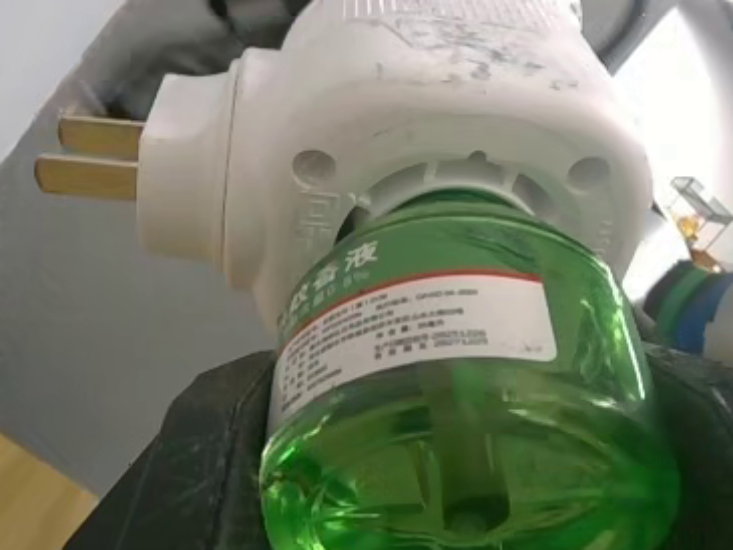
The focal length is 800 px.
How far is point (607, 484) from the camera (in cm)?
7.6
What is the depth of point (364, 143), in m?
0.099
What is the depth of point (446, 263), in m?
0.079
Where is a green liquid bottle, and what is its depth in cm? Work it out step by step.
Location: (470, 464)
Edge pixels: (261, 466), (641, 356)
Apparent size = √((641 - 261)² + (466 - 356)²) = 396 px
Actual size ≈ 3.9 cm
Distance from the camera = focal length · actual size / apparent size = 800 · 3.9 / 396 = 7.9 cm
